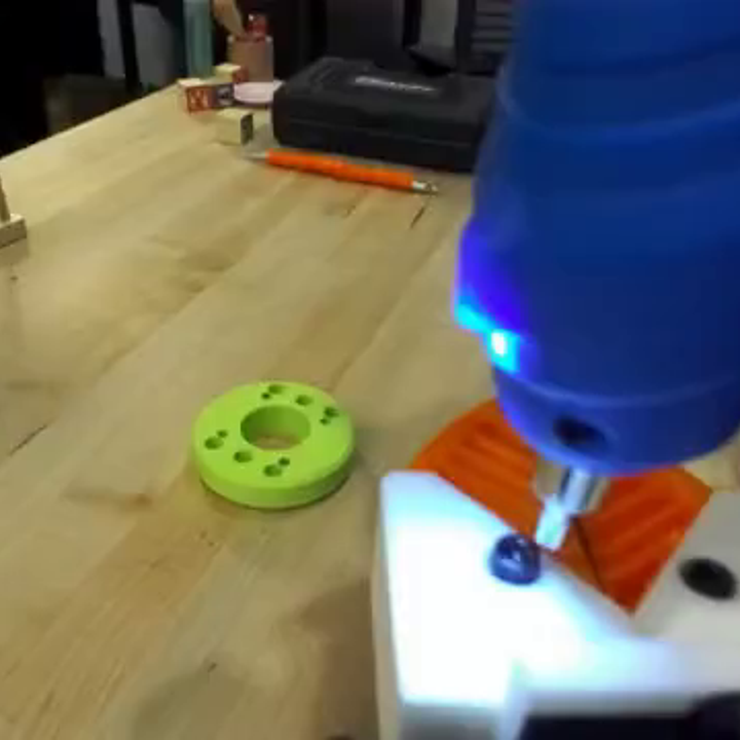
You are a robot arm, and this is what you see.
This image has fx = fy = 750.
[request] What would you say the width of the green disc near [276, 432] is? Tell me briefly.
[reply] Side to side, the width of the green disc near [276, 432] is about 8.5 centimetres.
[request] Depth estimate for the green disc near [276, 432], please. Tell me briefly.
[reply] Measured from the camera, the green disc near [276, 432] is 42.5 centimetres away.
